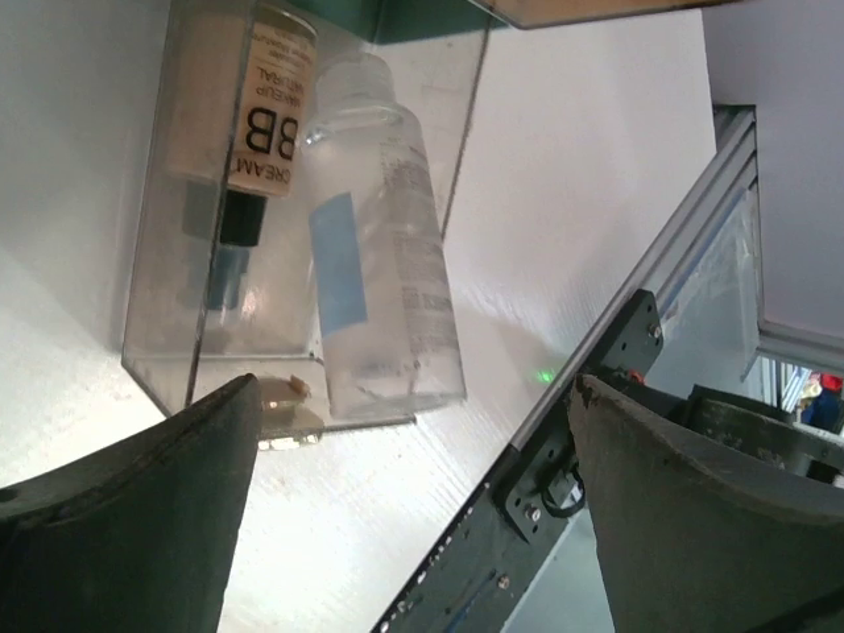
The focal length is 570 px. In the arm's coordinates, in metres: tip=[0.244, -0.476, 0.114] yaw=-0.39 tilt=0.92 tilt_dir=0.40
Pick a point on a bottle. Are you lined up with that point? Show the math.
Bottle: pixel (384, 303)
Where the gripper would land if lowered vertically: (352, 359)
Error right in the image ≈ 0.010 m
Error up in the image ≈ 0.016 m
Image right, in the arm's axes = (cos(yaw), sin(yaw)) = (cos(-0.39), sin(-0.39)) = (0.925, -0.380)
Image up, in the arm's axes = (-sin(yaw), cos(yaw)) = (0.380, 0.925)
Move = error right * image right + error up * image up = 0.010 * (0.925, -0.380) + 0.016 * (0.380, 0.925) = (0.015, 0.011) m
Goal = tip + move = (0.244, -0.476) + (0.015, 0.011) = (0.259, -0.465) m
Distance to move = sqrt(0.015^2 + 0.011^2) = 0.019 m
Lined up (within 0.02 m)? 0.019 < 0.02, so yes
